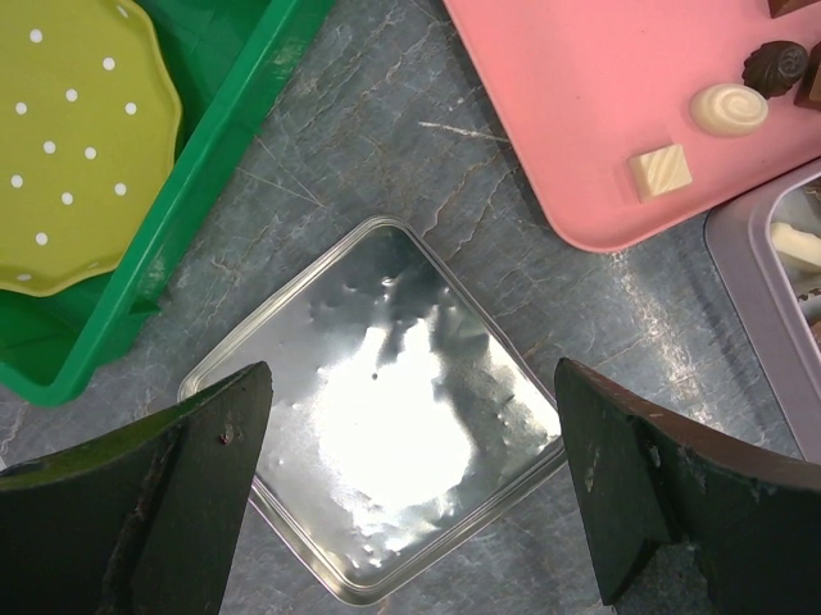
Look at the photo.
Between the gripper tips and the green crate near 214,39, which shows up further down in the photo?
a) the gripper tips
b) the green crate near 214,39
a)
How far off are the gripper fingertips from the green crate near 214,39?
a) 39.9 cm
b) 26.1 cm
b)
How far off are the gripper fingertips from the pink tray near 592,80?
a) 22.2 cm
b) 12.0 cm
a)
